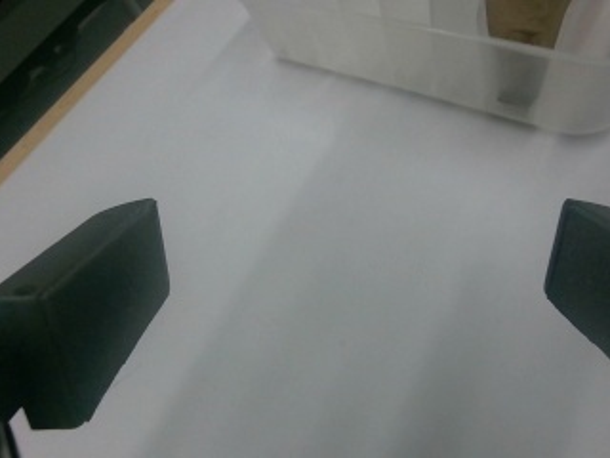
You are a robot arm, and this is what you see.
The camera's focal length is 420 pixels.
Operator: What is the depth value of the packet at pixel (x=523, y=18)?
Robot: Approx. 15.4 cm.
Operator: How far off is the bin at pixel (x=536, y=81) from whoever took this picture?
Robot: Approx. 16.7 cm.
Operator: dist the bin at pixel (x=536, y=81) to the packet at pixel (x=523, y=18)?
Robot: Approx. 2.7 cm.
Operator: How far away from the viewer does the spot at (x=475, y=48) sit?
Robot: Approx. 17.1 cm.
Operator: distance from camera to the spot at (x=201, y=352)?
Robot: Approx. 19.9 cm.
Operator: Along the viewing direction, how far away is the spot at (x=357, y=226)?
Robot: Approx. 20.4 cm.
